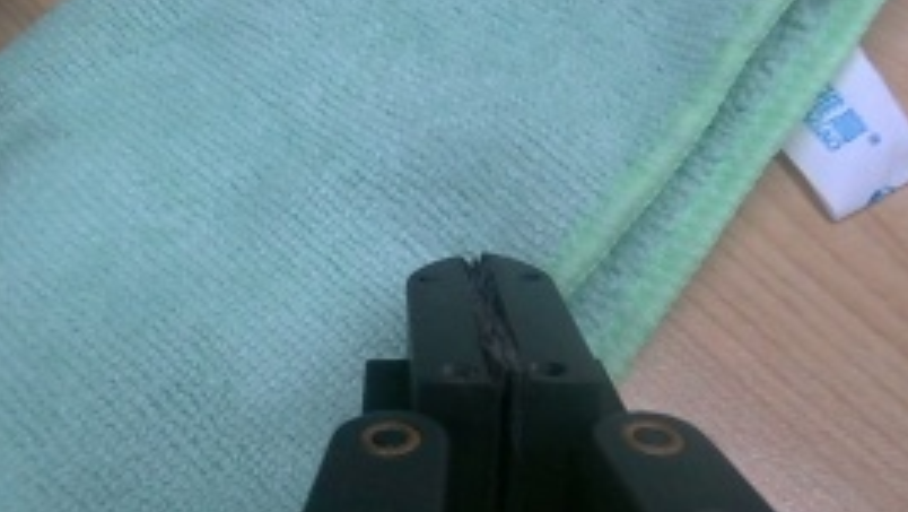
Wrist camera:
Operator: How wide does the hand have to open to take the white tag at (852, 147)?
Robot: Somewhere near 2.1 centimeters.
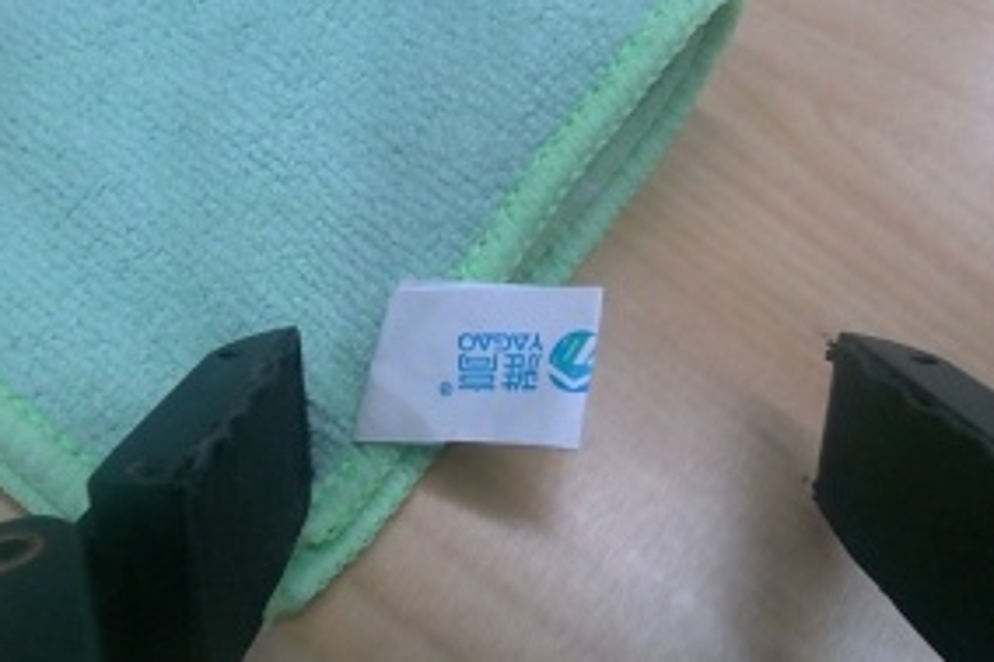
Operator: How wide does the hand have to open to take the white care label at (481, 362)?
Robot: Somewhere near 1.8 centimeters.
